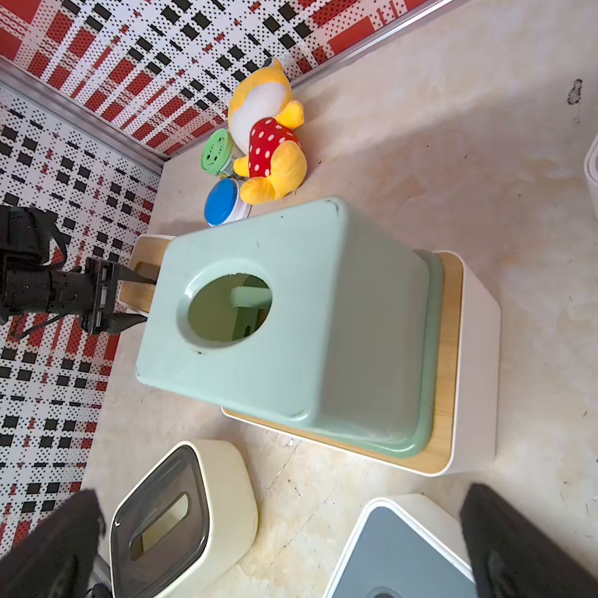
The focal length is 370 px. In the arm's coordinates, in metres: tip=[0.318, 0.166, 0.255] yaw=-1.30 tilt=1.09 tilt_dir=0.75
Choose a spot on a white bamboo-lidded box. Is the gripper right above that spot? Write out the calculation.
White bamboo-lidded box: pixel (469, 367)
Where the gripper would land: (510, 504)
Gap right in the picture ≈ 0.011 m (as if seen from straight overhead; perspective puts the point's pixel left of the landing spot)
Gap up in the picture ≈ 0.073 m
Picture right, in the arm's axes = (cos(yaw), sin(yaw)) = (cos(-1.30), sin(-1.30)) = (0.267, -0.964)
Picture up, in the arm's axes = (-sin(yaw), cos(yaw)) = (0.964, 0.267)
Move = gap right × picture right + gap up × picture up = 0.011 × (0.267, -0.964) + 0.073 × (0.964, 0.267) = (0.073, 0.009) m
Target = tip + move = (0.318, 0.166) + (0.073, 0.009) = (0.391, 0.175) m
Length of the move = √(0.073² + 0.009²) = 0.074 m
Lined up (within 0.02 m)? 0.074 ≥ 0.02, so no
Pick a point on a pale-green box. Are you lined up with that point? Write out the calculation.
Pale-green box: pixel (290, 321)
Where the gripper would land: (510, 504)
Gap right in the picture ≈ -0.036 m
Gap up in the picture ≈ 0.076 m
Picture right, in the arm's axes = (cos(yaw), sin(yaw)) = (cos(-1.30), sin(-1.30)) = (0.267, -0.964)
Picture up, in the arm's axes = (-sin(yaw), cos(yaw)) = (0.964, 0.267)
Move = gap right × picture right + gap up × picture up = -0.036 × (0.267, -0.964) + 0.076 × (0.964, 0.267) = (0.064, 0.055) m
Target = tip + move = (0.318, 0.166) + (0.064, 0.055) = (0.382, 0.221) m
Length of the move = √(0.064² + 0.055²) = 0.084 m
Lined up (within 0.02 m)? 0.084 ≥ 0.02, so no
